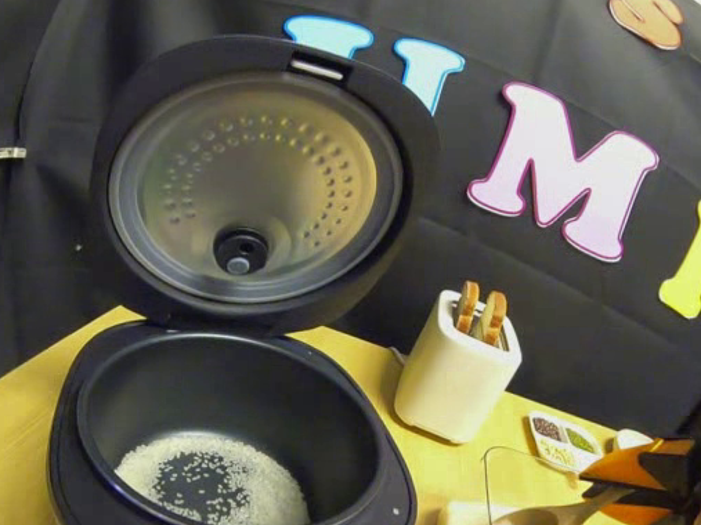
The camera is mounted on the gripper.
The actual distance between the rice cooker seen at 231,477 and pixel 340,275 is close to 0.209m.
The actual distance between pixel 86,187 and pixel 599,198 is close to 0.991m.
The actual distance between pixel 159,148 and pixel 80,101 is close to 0.668m.
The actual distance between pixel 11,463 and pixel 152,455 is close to 0.145m.
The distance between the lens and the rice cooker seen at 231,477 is 0.307m.
